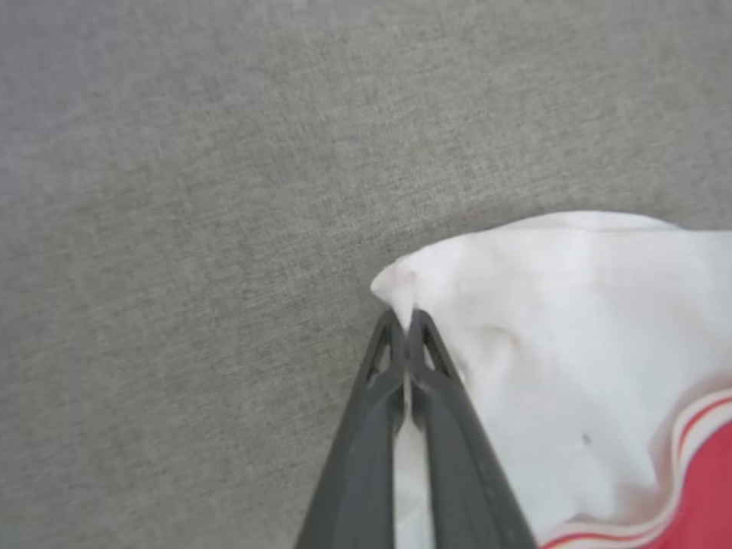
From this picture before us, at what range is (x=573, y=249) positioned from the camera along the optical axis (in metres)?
0.112

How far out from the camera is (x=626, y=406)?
0.359 ft

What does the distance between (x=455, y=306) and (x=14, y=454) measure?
0.450 feet

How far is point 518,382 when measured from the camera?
109 millimetres

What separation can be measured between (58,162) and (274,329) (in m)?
0.079

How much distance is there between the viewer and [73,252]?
115mm

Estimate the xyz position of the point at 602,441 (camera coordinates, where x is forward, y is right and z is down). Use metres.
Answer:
(0.108, 0.076, 0.054)

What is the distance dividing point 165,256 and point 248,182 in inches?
1.28

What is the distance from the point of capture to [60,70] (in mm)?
118

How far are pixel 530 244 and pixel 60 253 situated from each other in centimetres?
13.9

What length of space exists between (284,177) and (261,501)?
0.329 ft

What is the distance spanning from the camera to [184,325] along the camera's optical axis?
115mm

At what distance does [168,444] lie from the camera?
0.114 metres

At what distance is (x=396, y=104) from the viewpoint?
12.1 centimetres

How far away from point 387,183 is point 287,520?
0.364 feet

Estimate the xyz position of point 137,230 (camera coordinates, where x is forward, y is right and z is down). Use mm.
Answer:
(116, -66, -13)

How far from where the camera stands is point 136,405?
11.4 centimetres

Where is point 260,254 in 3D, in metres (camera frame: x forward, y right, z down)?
(0.117, -0.031, -0.006)
